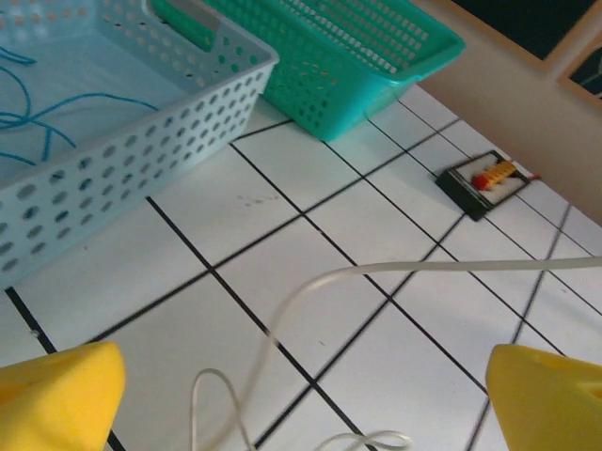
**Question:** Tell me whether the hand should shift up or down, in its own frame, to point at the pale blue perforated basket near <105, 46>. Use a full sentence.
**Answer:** To aim directly at the pale blue perforated basket near <105, 46>, the end effector must shift, in its own frame, up.

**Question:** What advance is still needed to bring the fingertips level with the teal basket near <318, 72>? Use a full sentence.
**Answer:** To be level with the teal basket near <318, 72>, the gripper must still advance 11.6 in.

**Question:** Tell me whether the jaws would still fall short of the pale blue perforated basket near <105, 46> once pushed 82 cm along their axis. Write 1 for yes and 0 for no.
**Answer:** 0

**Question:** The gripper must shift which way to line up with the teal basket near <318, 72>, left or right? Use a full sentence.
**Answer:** To center on the teal basket near <318, 72>, the arm must translate right.

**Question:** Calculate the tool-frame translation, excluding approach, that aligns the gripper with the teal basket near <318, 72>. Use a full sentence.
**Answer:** Aligning the claw with the teal basket near <318, 72> in the gripper's own frame takes 0.6 in to the right and 1.9 in up.

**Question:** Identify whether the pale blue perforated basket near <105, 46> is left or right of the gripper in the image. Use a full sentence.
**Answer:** For alignment with the pale blue perforated basket near <105, 46>, the direction of travel is left.

